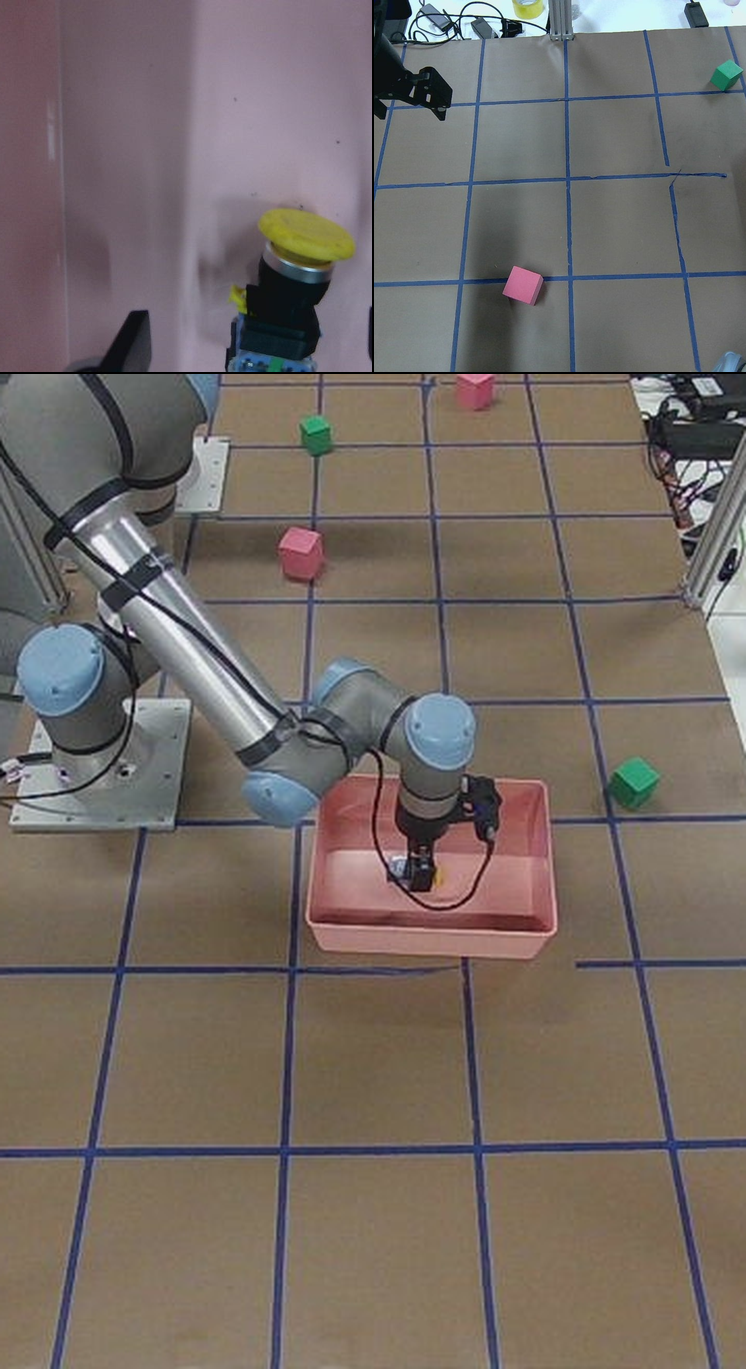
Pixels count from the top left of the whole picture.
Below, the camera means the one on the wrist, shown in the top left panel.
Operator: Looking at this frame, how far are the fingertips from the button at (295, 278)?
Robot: roughly 3.6 centimeters
